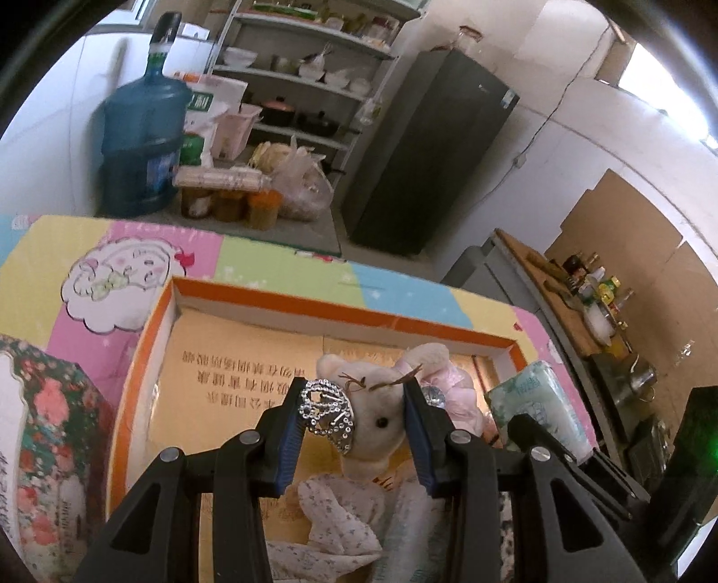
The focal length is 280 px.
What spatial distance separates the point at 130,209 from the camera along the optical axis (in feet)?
1.719

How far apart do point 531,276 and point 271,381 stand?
2.913ft

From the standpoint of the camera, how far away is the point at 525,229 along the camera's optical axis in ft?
4.439

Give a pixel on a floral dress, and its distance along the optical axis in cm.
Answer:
(338, 515), 8.8 cm

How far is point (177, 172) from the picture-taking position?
0.567 metres

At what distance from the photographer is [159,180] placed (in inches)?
21.07

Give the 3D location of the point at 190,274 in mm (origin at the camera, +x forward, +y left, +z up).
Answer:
(182, 127, 29)

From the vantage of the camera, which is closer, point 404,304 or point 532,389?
point 532,389

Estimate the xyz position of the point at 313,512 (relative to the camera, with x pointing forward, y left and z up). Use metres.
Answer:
(0.089, 0.017, -0.080)

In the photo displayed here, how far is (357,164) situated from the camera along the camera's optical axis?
1810 millimetres

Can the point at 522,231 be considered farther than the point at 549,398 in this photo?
Yes

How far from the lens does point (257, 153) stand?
39.00 inches

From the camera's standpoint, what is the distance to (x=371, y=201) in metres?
1.640

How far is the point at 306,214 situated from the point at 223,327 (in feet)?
2.353

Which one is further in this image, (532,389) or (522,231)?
(522,231)

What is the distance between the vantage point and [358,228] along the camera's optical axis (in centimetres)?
179.0

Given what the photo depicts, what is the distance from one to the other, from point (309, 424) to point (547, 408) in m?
0.138

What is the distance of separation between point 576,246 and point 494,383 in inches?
51.89
